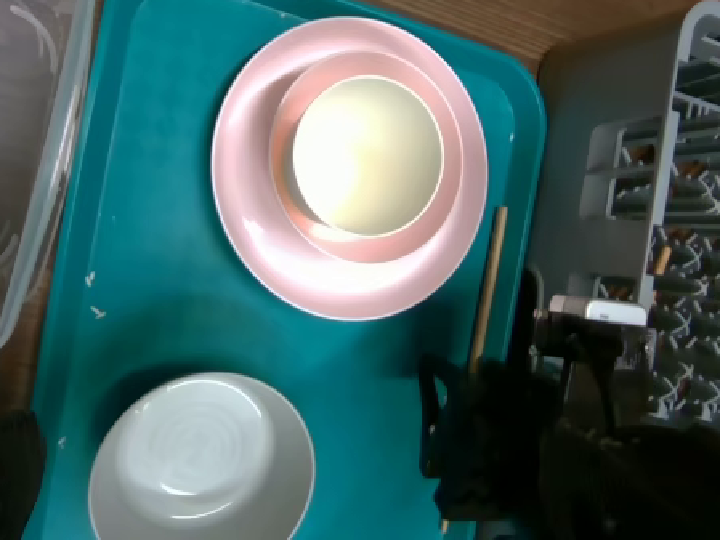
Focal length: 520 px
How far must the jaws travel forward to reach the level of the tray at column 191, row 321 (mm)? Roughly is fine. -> 196
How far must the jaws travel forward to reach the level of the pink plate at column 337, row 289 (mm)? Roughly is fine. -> 219
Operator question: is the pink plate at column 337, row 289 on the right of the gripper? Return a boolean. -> true
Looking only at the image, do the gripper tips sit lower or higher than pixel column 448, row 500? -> higher
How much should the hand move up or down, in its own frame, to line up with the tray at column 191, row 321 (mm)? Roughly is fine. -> down: 104
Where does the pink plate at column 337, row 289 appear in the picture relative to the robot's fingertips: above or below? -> above
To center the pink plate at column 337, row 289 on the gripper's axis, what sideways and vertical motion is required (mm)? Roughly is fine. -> right: 27 and down: 95
